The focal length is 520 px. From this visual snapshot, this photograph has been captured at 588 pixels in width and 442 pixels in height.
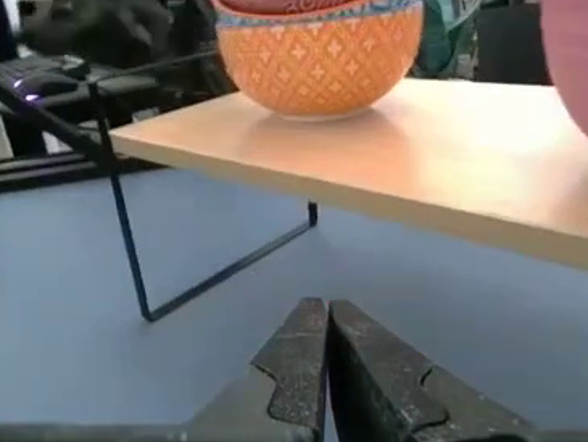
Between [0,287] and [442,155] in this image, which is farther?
[0,287]

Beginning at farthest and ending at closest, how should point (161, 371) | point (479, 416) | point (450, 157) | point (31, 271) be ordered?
point (31, 271), point (161, 371), point (450, 157), point (479, 416)

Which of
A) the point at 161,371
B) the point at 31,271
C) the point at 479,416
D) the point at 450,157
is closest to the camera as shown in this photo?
the point at 479,416

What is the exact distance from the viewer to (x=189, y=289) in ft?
1.471

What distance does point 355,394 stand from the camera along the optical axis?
0.076 meters

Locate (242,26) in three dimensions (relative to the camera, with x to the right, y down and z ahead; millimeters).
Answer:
(-28, -104, 281)

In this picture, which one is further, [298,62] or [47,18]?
[47,18]

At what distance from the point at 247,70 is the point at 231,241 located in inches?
10.26

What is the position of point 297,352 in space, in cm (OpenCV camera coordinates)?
(0.0, 2.0, 7.7)

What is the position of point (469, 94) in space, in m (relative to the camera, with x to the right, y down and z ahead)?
(0.111, -0.080, 0.337)

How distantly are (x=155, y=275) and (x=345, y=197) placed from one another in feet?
0.993

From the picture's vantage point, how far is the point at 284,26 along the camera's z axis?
0.884 feet

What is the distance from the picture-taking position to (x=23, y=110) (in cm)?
67.9

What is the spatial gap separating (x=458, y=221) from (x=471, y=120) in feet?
0.389

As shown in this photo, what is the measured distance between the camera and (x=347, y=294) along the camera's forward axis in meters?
0.427

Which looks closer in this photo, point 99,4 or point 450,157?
point 450,157

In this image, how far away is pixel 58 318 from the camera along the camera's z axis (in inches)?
16.62

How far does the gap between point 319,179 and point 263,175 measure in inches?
1.35

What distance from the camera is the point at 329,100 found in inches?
11.65

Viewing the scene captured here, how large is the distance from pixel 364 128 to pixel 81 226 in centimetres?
42.4

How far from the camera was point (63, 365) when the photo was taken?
36.7 cm

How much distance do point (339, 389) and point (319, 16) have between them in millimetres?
222

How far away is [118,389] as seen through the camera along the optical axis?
1.110ft
